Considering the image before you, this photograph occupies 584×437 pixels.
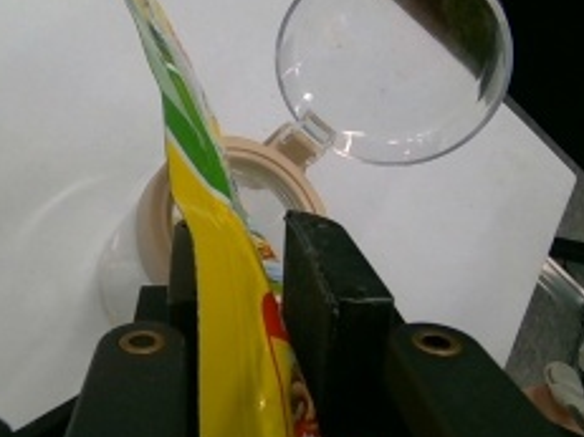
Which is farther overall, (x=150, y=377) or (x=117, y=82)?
(x=117, y=82)

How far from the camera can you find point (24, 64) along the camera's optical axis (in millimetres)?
288

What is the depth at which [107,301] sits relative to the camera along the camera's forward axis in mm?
267

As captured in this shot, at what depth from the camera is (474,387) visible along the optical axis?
0.068 m

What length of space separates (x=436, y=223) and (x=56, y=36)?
276mm

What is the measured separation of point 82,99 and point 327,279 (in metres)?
0.259

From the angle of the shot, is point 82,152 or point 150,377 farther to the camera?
point 82,152

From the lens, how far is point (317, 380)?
0.083 meters

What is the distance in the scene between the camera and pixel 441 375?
0.070 m

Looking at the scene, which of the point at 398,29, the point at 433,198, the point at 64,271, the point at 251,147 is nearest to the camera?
the point at 398,29

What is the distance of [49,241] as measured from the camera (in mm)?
262

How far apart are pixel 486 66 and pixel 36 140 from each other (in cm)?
21.4

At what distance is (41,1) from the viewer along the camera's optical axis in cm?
30.7

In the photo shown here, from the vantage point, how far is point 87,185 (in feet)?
0.929

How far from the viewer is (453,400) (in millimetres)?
65

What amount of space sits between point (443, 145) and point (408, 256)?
17.6cm

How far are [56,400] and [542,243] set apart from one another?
14.58 inches

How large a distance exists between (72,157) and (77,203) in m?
0.026

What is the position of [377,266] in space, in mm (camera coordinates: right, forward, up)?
(53, 365, -31)

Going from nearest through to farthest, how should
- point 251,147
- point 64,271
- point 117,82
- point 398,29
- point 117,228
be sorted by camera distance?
point 398,29 < point 251,147 < point 64,271 < point 117,228 < point 117,82

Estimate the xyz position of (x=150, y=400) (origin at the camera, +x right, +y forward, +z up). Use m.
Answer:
(-0.016, 0.061, -0.021)

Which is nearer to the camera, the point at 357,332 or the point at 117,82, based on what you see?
the point at 357,332

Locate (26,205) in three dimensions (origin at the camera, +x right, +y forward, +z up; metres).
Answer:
(-0.135, 0.262, 0.007)
